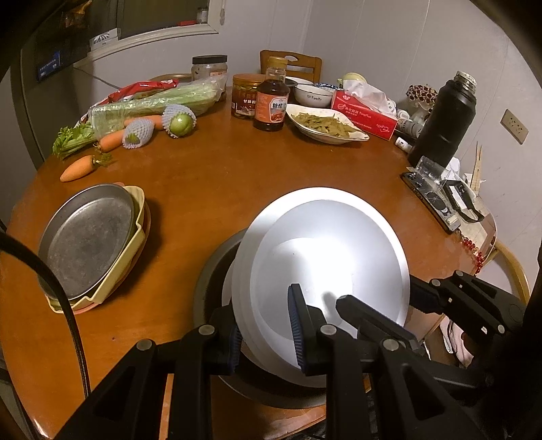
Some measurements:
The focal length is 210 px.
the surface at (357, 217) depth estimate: 12.1 centimetres
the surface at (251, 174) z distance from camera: 28.1 centimetres
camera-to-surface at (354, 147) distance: 38.9 centimetres
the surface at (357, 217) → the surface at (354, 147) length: 34.7 centimetres
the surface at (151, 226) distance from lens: 20.9 centimetres
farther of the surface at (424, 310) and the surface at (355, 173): the surface at (355, 173)
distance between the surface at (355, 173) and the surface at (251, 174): 17.8 centimetres
